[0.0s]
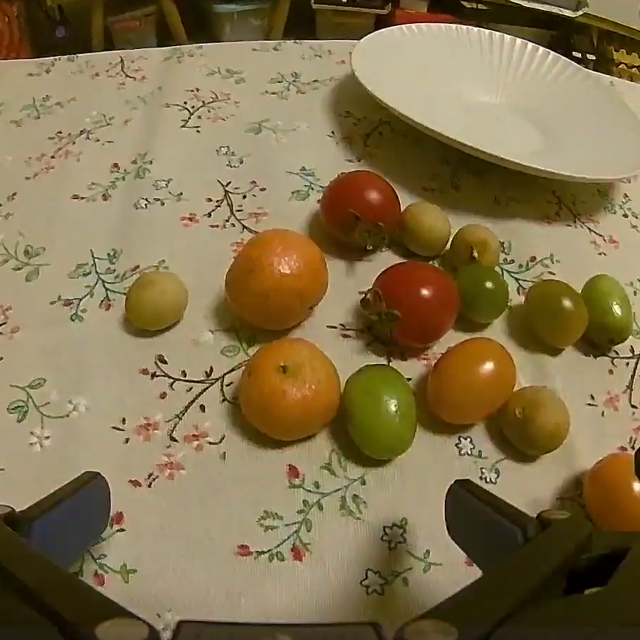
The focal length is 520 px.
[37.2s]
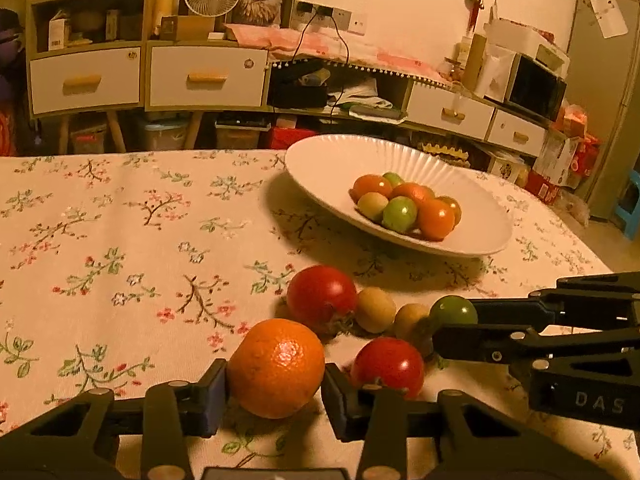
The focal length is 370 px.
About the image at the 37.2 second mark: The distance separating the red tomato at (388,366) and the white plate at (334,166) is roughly 234 millimeters.
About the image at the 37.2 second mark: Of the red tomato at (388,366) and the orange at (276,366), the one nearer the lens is the orange.
